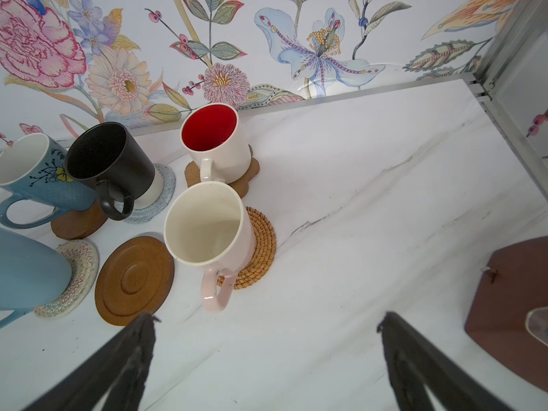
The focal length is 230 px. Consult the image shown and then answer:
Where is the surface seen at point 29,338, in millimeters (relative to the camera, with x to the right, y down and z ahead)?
(-328, 166, 302)

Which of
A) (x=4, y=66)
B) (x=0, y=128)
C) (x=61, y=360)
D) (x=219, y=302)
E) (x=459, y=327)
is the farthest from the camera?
(x=0, y=128)

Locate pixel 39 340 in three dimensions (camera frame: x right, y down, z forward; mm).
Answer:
(-312, 167, 300)

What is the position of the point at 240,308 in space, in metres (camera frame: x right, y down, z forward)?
(-0.041, 0.116, 0.284)

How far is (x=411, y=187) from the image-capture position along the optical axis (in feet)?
1.05

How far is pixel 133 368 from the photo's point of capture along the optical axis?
3.28 inches

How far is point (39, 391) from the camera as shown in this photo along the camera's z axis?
27.3 cm

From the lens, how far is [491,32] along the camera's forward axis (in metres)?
0.37

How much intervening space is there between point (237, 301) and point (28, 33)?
1.627ft

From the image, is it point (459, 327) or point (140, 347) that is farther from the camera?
point (459, 327)

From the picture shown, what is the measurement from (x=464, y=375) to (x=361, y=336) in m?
0.20

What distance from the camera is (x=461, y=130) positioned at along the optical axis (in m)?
0.35

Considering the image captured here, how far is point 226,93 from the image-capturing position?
0.44 meters

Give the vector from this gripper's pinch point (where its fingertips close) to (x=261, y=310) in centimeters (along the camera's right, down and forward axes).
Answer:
(-1.3, 6.9, 18.3)

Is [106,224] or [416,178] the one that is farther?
[106,224]

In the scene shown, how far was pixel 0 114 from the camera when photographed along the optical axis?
447 mm

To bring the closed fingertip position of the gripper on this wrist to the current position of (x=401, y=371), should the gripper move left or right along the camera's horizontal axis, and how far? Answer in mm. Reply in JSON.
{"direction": "right", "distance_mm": 48}

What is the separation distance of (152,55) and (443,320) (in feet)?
1.76

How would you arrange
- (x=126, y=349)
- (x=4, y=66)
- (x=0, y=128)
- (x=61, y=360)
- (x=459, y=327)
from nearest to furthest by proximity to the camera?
(x=126, y=349) < (x=459, y=327) < (x=61, y=360) < (x=4, y=66) < (x=0, y=128)

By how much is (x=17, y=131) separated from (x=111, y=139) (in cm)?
37.8

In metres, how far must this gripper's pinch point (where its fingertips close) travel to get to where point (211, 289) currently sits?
0.12

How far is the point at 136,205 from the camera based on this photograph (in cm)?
35.3

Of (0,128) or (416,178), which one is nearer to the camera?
(416,178)

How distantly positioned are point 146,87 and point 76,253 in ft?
0.96

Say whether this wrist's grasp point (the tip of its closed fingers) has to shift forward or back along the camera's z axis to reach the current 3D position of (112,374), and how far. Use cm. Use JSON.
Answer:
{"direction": "back", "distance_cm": 2.5}

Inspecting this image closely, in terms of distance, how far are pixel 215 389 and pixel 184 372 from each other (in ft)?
0.14

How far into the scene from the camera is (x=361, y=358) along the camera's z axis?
0.25 meters
